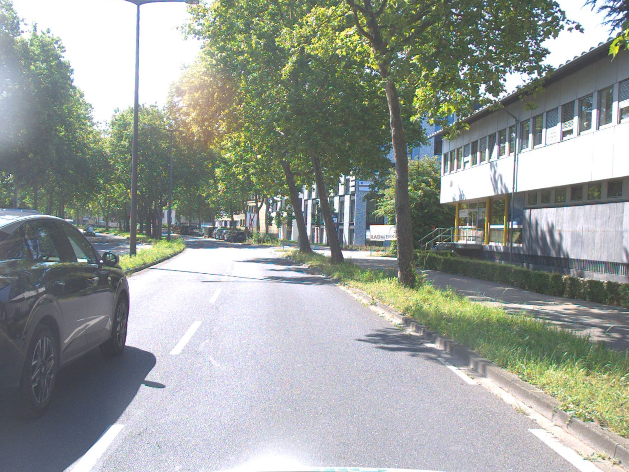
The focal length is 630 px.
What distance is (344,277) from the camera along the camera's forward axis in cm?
2088

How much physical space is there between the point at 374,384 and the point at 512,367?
5.43 feet

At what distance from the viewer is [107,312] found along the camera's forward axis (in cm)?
710

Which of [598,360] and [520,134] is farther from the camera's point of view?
[520,134]

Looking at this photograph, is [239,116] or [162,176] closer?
[239,116]

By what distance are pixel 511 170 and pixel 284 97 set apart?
13.4 m

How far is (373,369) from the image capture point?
765 cm

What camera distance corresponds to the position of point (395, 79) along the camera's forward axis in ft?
42.9

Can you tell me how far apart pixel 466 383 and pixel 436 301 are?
6318mm

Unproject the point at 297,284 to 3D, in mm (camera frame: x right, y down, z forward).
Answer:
(-535, 1456, 19779)

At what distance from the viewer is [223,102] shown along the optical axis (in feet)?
84.9

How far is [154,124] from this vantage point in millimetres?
66738

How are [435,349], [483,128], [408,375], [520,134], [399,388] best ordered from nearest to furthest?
1. [399,388]
2. [408,375]
3. [435,349]
4. [520,134]
5. [483,128]

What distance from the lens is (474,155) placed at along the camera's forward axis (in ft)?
132

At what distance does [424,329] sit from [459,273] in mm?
17936

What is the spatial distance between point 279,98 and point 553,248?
1471 cm

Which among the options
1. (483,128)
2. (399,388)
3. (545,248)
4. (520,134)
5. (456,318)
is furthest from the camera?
(483,128)

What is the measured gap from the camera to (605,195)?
31.2 m

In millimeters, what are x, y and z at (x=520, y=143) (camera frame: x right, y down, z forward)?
(10672, -4551, 33016)

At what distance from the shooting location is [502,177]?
115ft

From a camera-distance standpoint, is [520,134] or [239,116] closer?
[239,116]

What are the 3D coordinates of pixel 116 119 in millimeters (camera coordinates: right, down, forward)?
(-22222, -12430, 70804)

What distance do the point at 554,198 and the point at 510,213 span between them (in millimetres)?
5972
